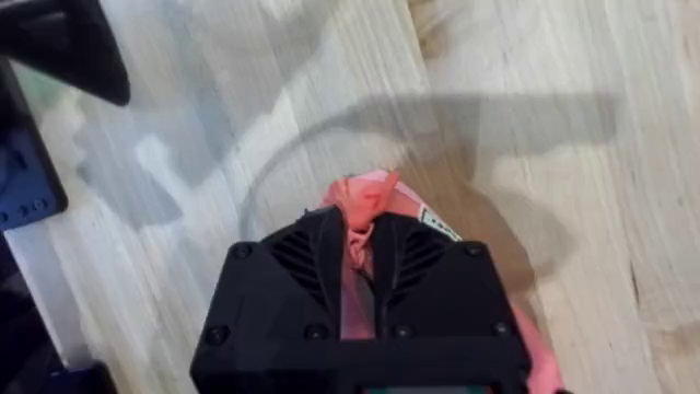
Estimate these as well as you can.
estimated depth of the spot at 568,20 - 23.4 cm
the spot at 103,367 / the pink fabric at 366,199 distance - 29.8 cm
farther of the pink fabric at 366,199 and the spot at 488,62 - The spot at 488,62
